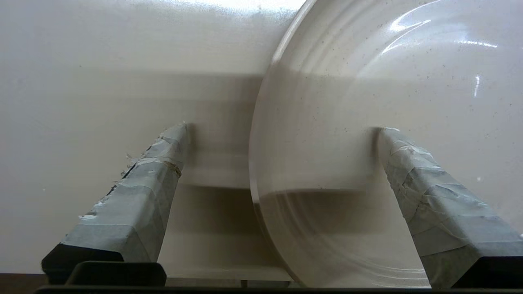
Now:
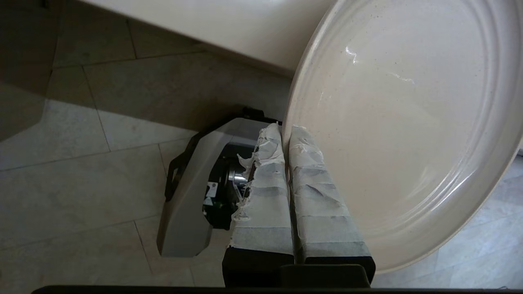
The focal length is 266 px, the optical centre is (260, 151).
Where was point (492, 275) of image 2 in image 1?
out of view
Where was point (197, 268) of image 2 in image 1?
out of view
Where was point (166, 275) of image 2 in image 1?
out of view
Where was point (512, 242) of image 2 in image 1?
out of view
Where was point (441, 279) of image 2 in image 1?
out of view
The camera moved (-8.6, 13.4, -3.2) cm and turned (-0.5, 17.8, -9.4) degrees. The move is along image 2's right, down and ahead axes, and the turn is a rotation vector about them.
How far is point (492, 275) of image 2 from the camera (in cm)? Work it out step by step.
Same point in image 1: out of view, so can't triangulate
Estimated depth ≈ 209.2 cm
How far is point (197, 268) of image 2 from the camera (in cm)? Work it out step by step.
Same point in image 1: out of view, so can't triangulate
Estimated depth ≈ 134.8 cm
